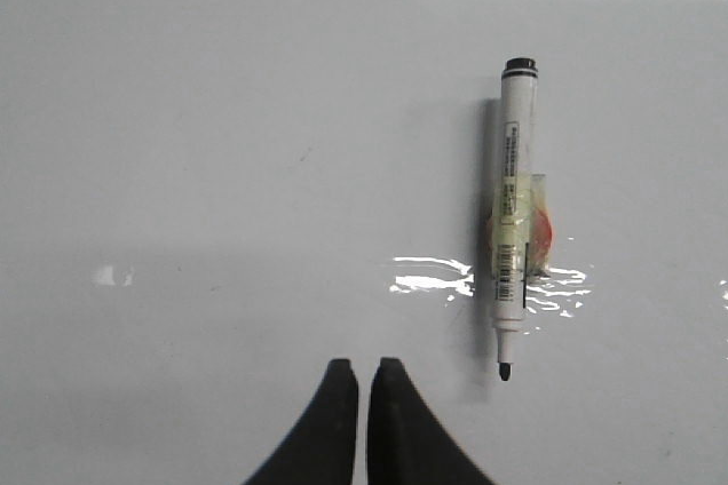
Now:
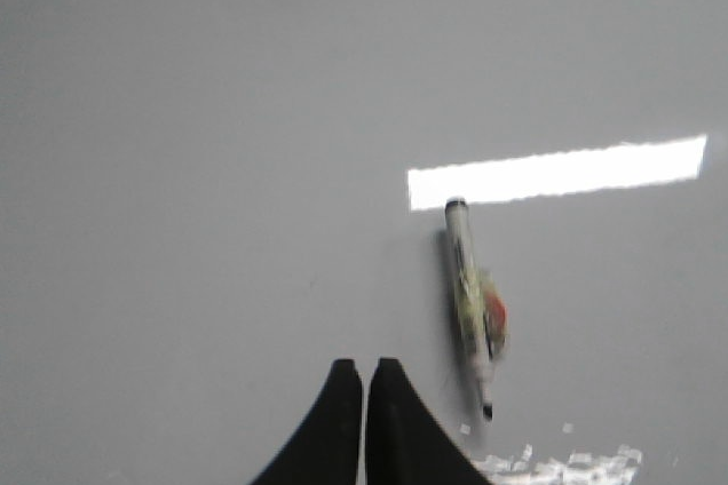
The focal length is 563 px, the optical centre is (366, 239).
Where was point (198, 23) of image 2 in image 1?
out of view
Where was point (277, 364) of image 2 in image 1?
[244, 261]
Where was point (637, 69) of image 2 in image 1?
out of view
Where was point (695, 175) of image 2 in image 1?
out of view
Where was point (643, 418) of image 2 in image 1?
[690, 395]
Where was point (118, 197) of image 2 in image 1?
out of view
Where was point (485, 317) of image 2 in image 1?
[528, 248]
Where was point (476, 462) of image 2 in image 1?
[476, 418]
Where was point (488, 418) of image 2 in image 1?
[502, 371]
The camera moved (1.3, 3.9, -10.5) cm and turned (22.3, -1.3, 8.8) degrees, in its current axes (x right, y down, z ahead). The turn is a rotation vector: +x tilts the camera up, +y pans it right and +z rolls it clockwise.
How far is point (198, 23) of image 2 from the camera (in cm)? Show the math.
In image 1: out of view, so can't triangulate
Depth by eye ≈ 45.3 cm
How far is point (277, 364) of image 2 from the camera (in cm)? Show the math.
In image 1: (244, 261)
Lens distortion: small
Without the rotation = (244, 261) rotated by (-22.3, 1.3, -8.8) degrees = (269, 515)
Shift in y = 515 − 364 = 151 px
Pixels from centre = 515 − 239 = 276 px
Depth = (focal length × move down − pixels from centre × move ahead) / shift = (563 × 3.9 − 276 × (-10.5)) / 151 = (2195.7 − (-2898)) / 151 = 5093.7 / 151 = 33.7 cm
